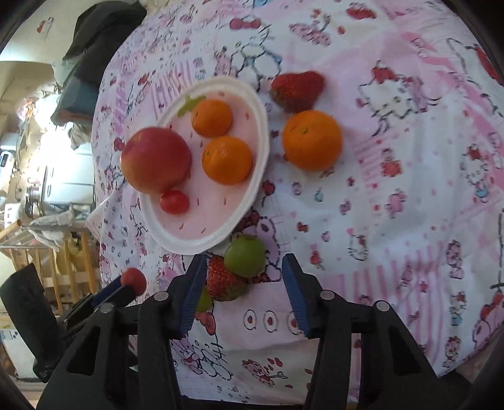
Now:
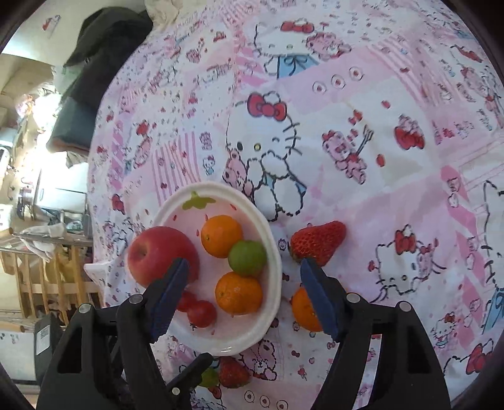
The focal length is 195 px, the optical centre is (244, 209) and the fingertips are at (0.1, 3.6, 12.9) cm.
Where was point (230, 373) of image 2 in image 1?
[219, 277]
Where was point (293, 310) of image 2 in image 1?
[288, 153]
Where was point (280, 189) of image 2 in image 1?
[259, 63]
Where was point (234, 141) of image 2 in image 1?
[220, 47]
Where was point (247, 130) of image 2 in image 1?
[230, 38]
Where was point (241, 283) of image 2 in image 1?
[227, 140]
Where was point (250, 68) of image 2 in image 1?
[231, 6]
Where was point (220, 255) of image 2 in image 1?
[208, 130]
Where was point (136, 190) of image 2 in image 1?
[136, 119]
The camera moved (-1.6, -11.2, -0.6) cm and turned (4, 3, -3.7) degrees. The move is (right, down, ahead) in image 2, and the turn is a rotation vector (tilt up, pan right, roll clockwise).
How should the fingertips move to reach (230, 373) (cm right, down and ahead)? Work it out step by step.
Same point in image 1: (219, 277)
Lens distortion: too large to triangulate
Estimated depth ≈ 15.0 cm
Right of the camera ≈ -1.5 cm
Down from the camera ≈ 17.1 cm
Offset = (right, down, depth) − fingertips = (-1.5, 17.1, 15.0) − (0.1, 3.6, 12.9) = (-1.6, 13.5, 2.1) cm
Between the fingers? no
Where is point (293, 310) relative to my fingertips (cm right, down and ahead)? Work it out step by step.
Same point in image 1: (288, 153)
Lens distortion: too large to triangulate
Estimated depth ≈ 13.6 cm
Right of the camera ≈ 3.9 cm
Down from the camera ≈ 8.0 cm
Offset = (right, down, depth) − fingertips = (3.9, 8.0, 13.6) − (0.1, 3.6, 12.9) = (3.8, 4.4, 0.7) cm
Between the fingers? no
